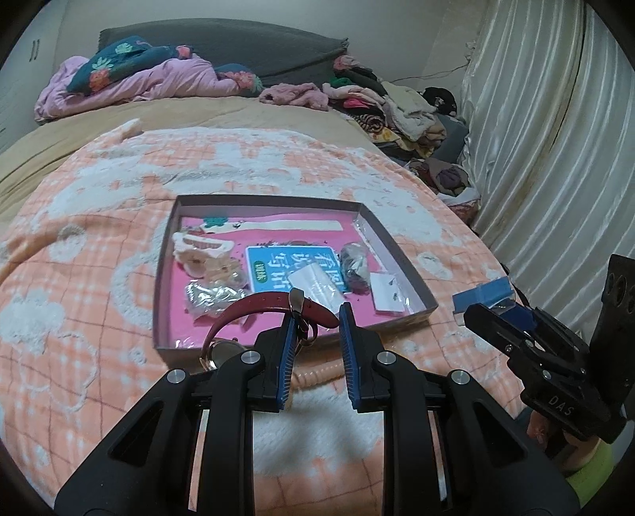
depth of the spot at 337,244
36.5 cm
What's the camera's distance to the spot at 485,79?
116.0 cm
What's the depth to the spot at 369,119?
143.9 cm
The spot at 382,125 or the spot at 281,276, which one's closer?
the spot at 281,276
Give me the depth of the spot at 497,241.
128.1 cm
